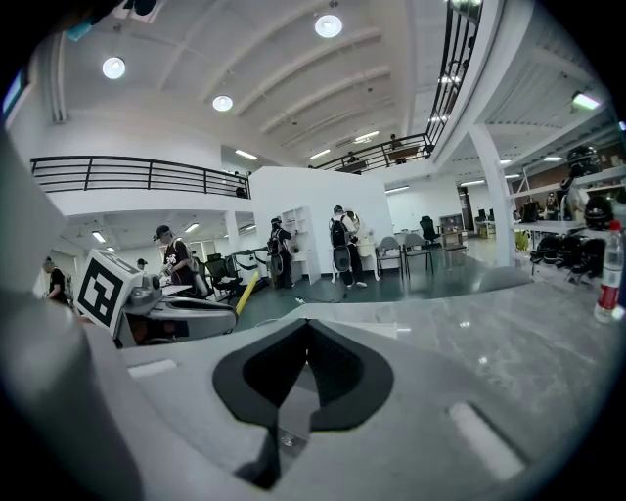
1. Kindly provide the distance between the spot at pixel (306,181) and the spot at pixel (282,141). I need it in m. Reply in plain English.
The spot at pixel (306,181) and the spot at pixel (282,141) sit about 4.11m from each other.
2. Estimate the camera's range to the spot at pixel (306,181). I need it in m. Reply in plain English.
The camera's distance to the spot at pixel (306,181) comes out to 3.56m.
3. Q: distance between the spot at pixel (418,164) and the spot at pixel (372,243) (m)? Reply in plain English.
The distance of the spot at pixel (418,164) from the spot at pixel (372,243) is about 3.08m.
4. Please tell me the depth of the spot at pixel (224,200) as seen from the camera. I need it in m. Reply in plain English.
The spot at pixel (224,200) is at a depth of 3.85m.
5. what is distance of the spot at pixel (372,243) to the camera
I need it in m. Reply in plain English.
Judging by eye, the spot at pixel (372,243) is 2.71m from the camera.
6. Depth to the spot at pixel (237,126), please. I need it in m. Reply in plain English.
The distance between the lens and the spot at pixel (237,126) is 4.30m.
7. please estimate depth for the spot at pixel (282,141)
I need it in m. Reply in plain English.
From the lens, the spot at pixel (282,141) is about 5.86m away.
